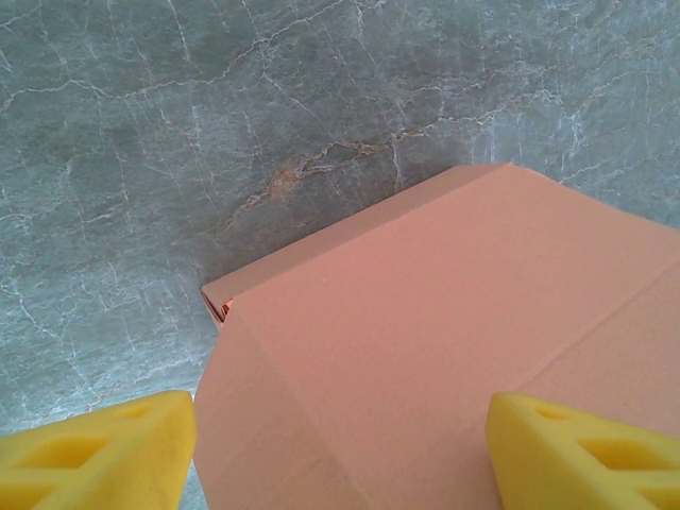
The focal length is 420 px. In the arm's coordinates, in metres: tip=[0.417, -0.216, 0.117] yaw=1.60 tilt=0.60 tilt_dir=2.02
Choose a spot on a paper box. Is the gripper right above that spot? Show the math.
Paper box: pixel (372, 337)
Where the gripper would land: (281, 356)
Gap right in the picture ≈ 0.027 m
Gap up in the picture ≈ 0.002 m
Picture right, in the arm's axes = (cos(yaw), sin(yaw)) = (cos(1.60), sin(1.60)) = (-0.029, 1.000)
Picture up, in the arm's axes = (-sin(yaw), cos(yaw)) = (-1.000, -0.029)
Move = gap right × picture right + gap up × picture up = 0.027 × (-0.029, 1.000) + 0.002 × (-1.000, -0.029) = (-0.003, 0.027) m
New position = tip + move = (0.417, -0.216) + (-0.003, 0.027) = (0.414, -0.189) m
Length of the move = √((-0.003)² + 0.027²) = 0.027 m
Lined up (within 0.02 m)? 0.027 ≥ 0.02, so no
